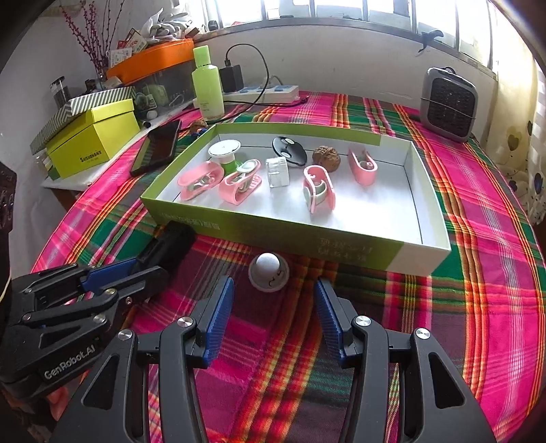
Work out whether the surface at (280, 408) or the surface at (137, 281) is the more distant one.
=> It would be the surface at (137, 281).
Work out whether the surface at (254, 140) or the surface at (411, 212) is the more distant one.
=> It would be the surface at (254, 140).
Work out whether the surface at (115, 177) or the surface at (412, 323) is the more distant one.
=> It would be the surface at (115, 177).
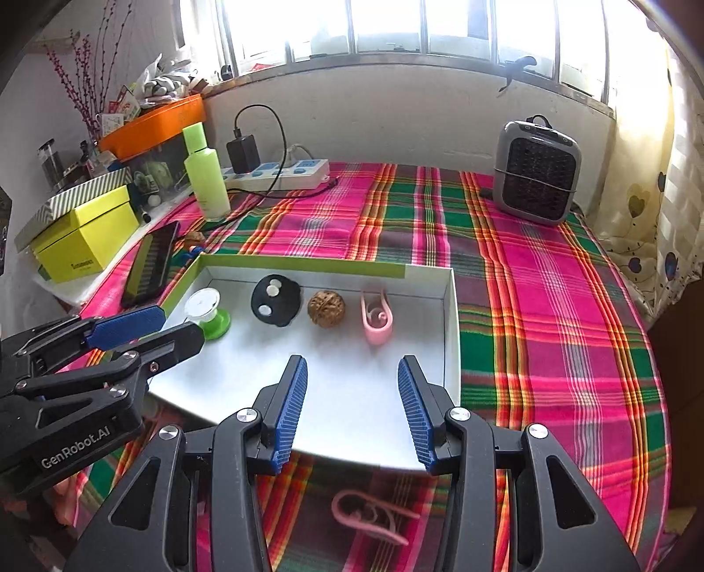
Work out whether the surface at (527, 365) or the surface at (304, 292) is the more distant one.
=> It would be the surface at (304, 292).
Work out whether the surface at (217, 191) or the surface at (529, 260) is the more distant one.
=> It would be the surface at (217, 191).
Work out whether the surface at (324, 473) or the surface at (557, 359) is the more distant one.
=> It would be the surface at (557, 359).
